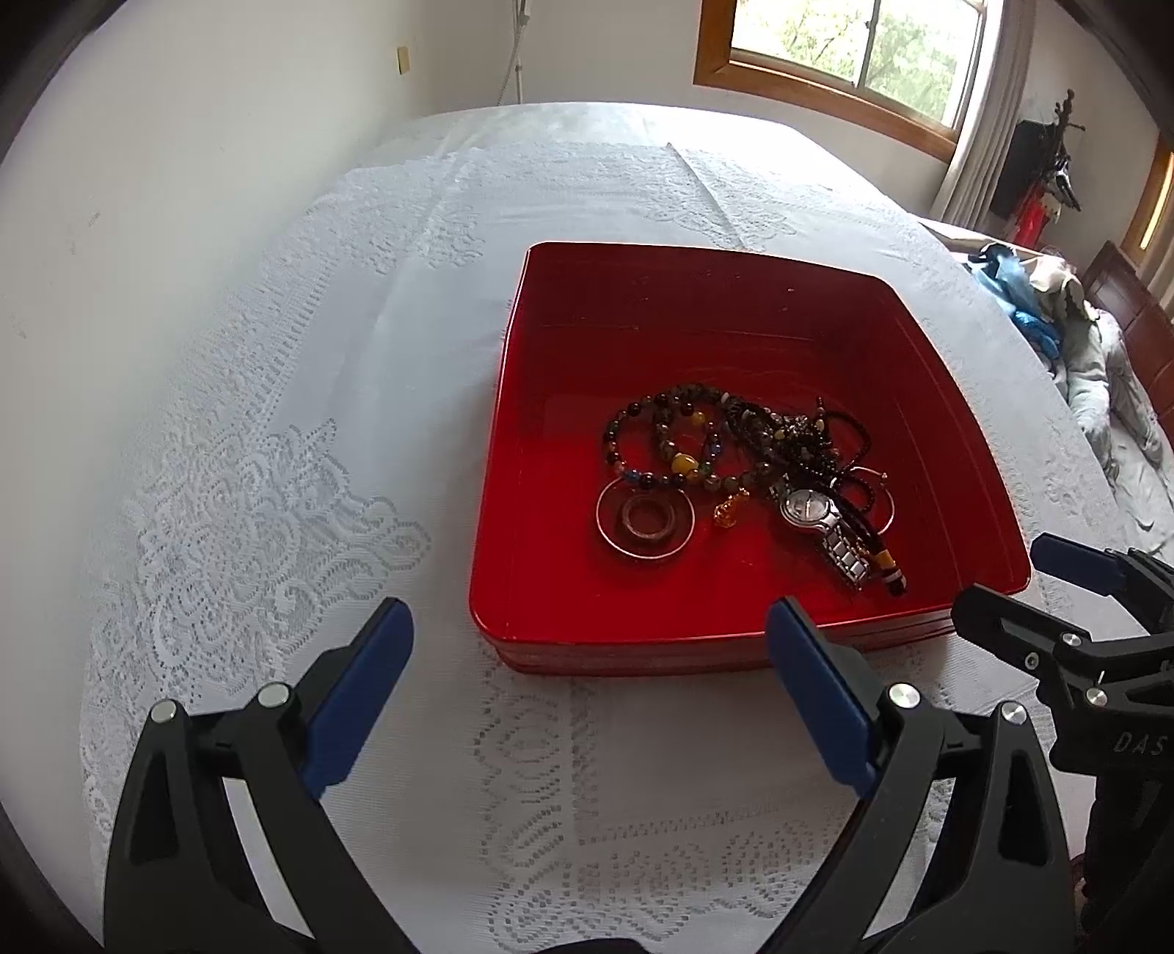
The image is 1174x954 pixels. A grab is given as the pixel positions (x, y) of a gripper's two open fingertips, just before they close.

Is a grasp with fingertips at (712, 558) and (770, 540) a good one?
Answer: No

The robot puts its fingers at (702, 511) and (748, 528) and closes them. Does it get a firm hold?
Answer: Yes

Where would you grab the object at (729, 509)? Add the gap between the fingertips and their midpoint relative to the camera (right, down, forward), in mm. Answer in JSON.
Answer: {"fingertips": [[720, 488], [737, 541]], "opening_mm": 30, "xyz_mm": [70, 15, 221]}

